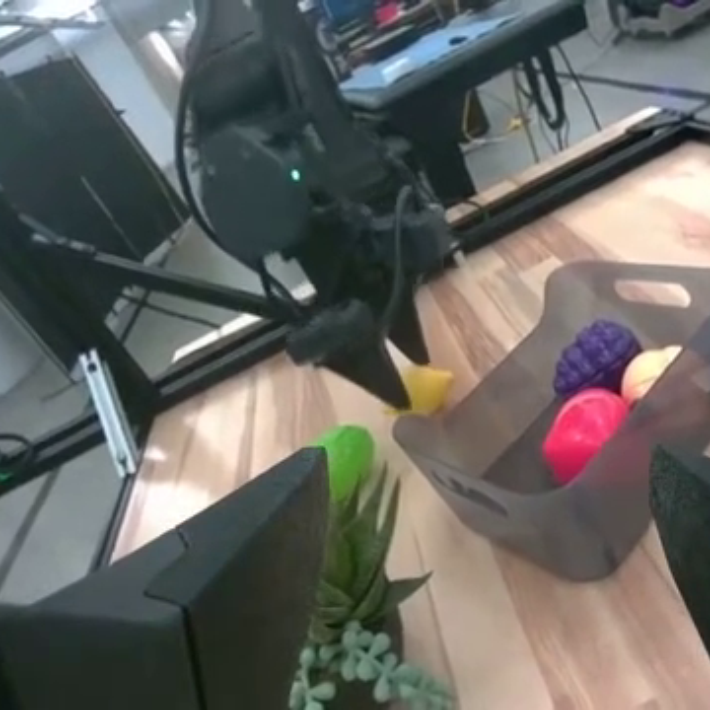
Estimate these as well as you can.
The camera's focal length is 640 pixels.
How far are the tips of the gripper jaws from the red fruit in millimetres?
=> 272
